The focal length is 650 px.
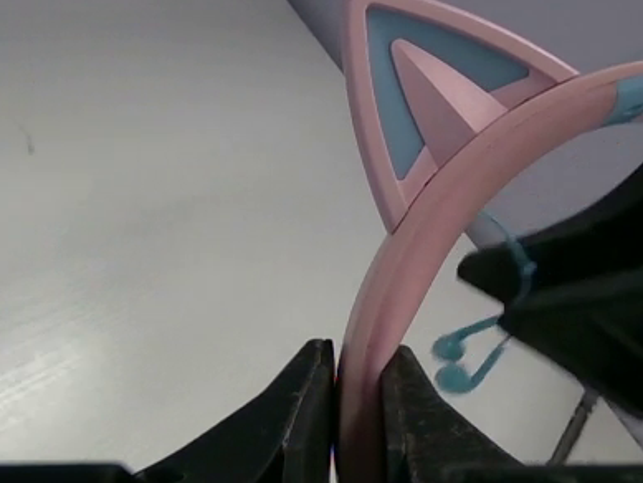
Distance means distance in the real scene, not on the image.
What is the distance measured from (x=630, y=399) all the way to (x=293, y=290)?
366 millimetres

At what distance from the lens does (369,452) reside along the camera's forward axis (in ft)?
0.401

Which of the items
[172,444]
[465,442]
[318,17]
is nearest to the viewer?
[465,442]

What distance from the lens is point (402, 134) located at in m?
0.136

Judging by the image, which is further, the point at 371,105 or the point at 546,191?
the point at 546,191

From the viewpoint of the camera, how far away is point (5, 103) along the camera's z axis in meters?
0.525

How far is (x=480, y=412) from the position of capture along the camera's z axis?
65.7cm

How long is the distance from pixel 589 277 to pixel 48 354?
337mm

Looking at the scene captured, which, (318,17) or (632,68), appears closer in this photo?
(632,68)

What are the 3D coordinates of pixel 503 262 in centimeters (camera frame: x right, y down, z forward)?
(8.2, 0.9, 28.6)

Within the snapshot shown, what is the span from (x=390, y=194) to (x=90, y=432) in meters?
0.353

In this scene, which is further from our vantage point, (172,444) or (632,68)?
(172,444)

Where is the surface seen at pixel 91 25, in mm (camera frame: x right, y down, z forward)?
(-211, -199, 634)

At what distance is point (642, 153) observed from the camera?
69.4 centimetres

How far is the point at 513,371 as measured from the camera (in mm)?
733

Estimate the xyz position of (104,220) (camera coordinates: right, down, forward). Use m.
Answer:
(-0.165, -0.015, 0.517)

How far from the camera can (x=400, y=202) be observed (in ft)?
0.435

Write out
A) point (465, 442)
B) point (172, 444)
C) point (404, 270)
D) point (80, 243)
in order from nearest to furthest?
point (465, 442) < point (404, 270) < point (172, 444) < point (80, 243)

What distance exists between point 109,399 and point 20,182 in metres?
0.175

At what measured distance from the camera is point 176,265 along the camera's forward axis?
1.749 ft

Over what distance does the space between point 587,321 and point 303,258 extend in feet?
1.293

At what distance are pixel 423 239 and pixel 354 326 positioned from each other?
2.3 centimetres

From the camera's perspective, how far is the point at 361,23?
0.138 m
